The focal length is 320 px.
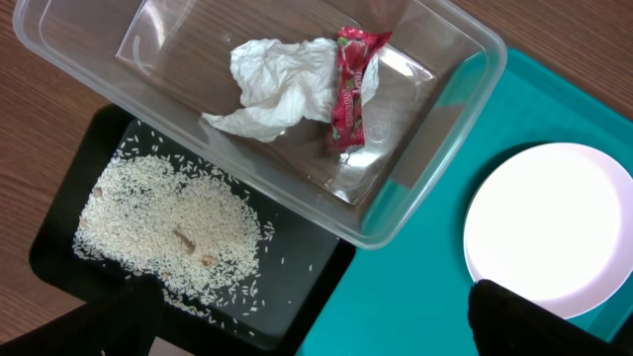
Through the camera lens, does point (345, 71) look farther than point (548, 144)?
No

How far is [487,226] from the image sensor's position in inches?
13.17

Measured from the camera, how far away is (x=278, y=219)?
1.109ft

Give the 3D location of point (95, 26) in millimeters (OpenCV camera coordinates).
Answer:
(-194, -134, 277)

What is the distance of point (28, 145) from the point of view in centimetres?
32.5

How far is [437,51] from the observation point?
0.296 m

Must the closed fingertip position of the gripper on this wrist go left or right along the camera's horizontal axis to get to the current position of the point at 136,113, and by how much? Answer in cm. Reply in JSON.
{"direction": "left", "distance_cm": 13.0}

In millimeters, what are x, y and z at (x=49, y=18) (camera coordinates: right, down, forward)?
(-195, -117, 231)

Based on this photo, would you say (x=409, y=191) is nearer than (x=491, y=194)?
Yes

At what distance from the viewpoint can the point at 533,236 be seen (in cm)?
34.1

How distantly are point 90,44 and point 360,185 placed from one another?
28.1cm

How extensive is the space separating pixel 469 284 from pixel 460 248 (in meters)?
0.043

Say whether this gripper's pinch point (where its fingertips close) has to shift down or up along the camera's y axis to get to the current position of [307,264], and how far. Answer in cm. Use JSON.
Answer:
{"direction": "down", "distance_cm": 5.8}

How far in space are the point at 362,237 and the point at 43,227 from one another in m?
0.294

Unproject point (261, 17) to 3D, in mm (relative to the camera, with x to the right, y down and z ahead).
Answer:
(-55, -157, 310)

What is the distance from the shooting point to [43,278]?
0.299 m

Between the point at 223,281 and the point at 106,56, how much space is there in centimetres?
25.0

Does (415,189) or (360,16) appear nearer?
(415,189)

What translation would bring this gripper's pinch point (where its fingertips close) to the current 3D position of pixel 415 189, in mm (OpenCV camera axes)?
(75, -26, 149)

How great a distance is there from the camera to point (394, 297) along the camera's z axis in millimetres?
351

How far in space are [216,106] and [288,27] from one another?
0.105m

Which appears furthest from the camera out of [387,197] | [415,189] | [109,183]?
[109,183]

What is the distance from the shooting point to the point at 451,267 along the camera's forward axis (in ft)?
1.143

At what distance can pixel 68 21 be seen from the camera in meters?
0.245

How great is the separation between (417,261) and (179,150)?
27.6 cm

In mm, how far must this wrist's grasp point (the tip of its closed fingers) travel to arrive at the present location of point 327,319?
285

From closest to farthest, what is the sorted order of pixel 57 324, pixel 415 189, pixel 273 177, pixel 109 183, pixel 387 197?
pixel 57 324 < pixel 415 189 < pixel 273 177 < pixel 387 197 < pixel 109 183
